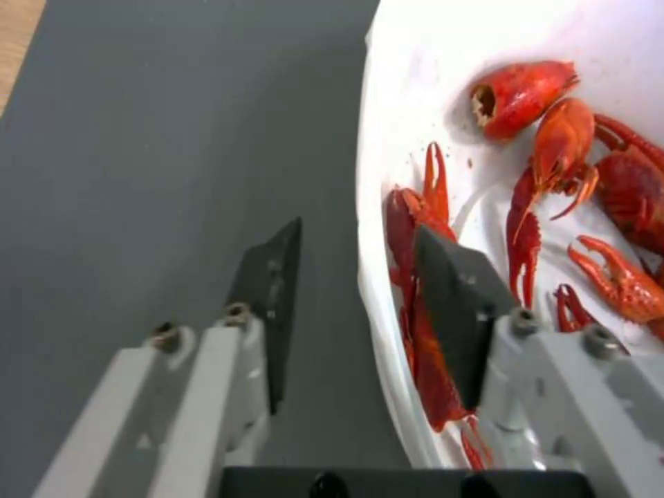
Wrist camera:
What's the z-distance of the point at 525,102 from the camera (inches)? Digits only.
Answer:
6.7
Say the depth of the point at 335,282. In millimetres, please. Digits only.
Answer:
164
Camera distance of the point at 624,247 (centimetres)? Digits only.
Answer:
16.9
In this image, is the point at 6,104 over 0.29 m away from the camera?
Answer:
no
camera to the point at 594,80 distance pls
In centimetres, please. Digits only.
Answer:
17.5
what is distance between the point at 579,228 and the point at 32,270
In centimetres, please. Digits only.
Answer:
25.4
